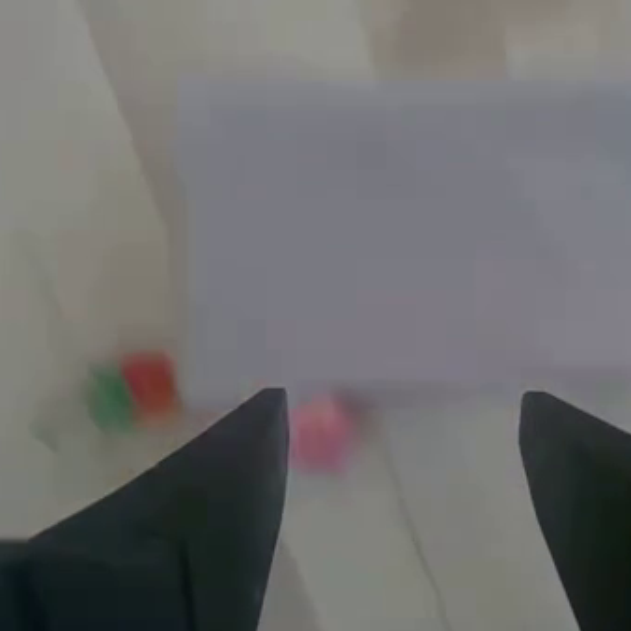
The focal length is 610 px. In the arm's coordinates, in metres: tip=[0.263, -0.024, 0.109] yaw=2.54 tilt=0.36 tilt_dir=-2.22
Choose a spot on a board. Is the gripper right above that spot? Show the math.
Board: pixel (486, 234)
Where the gripper would land: (382, 382)
Error right in the image ≈ 0.037 m
Error up in the image ≈ 0.052 m
Image right, in the arm's axes = (cos(yaw), sin(yaw)) = (cos(2.54), sin(2.54)) = (-0.824, 0.566)
Image up, in the arm's axes = (-sin(yaw), cos(yaw)) = (-0.566, -0.824)
Move = error right · image right + error up · image up = 0.037 · (-0.824, 0.566) + 0.052 · (-0.566, -0.824) = (-0.060, -0.022) m
New position = tip + move = (0.263, -0.024) + (-0.060, -0.022) = (0.203, -0.046) m
Distance to move = √((-0.060)² + (-0.022)²) = 0.064 m
Lined up (within 0.02 m)? 0.064 ≥ 0.02, so no
